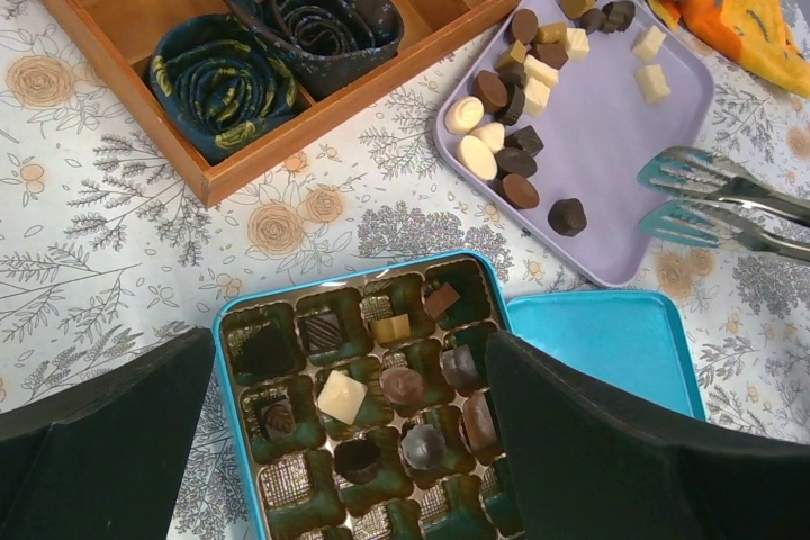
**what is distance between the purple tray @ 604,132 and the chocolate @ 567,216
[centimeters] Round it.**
12 cm.

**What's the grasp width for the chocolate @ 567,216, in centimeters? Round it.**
3 cm.

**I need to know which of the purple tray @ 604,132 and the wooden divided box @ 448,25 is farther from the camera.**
The purple tray.

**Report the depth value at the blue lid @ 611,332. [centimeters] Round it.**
40 cm.

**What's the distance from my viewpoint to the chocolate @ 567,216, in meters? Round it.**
0.40 m.

